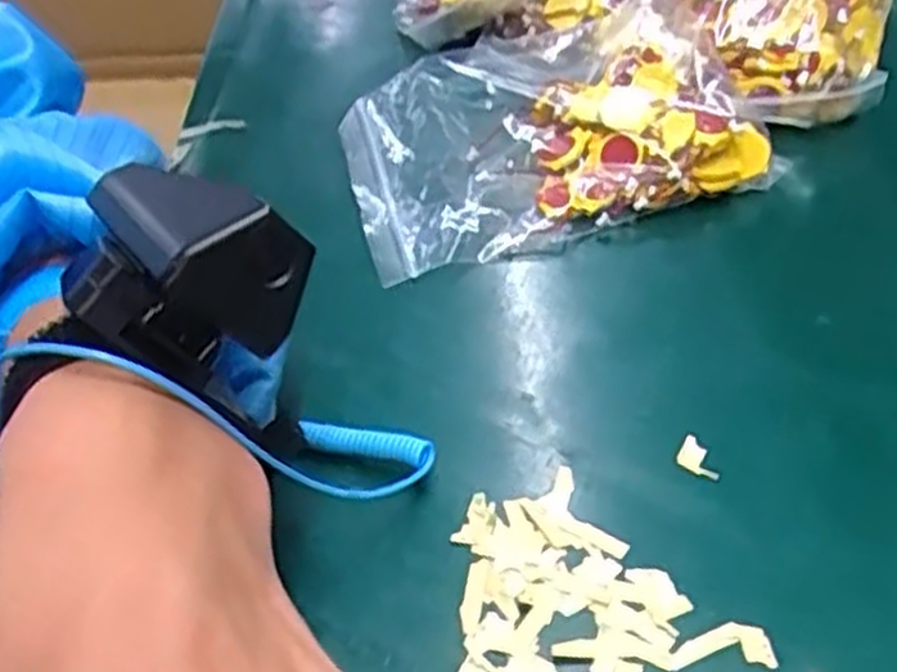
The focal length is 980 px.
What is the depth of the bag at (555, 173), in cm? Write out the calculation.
Endpoints: (361, 230), (769, 138)
True span ≈ 17.5 cm
Span in the image = √((769 - 361)² + (230 - 138)²) = 418 px
Depth = focal length · true span / span in the image = 980 · 17.5 / 418 = 41.0 cm
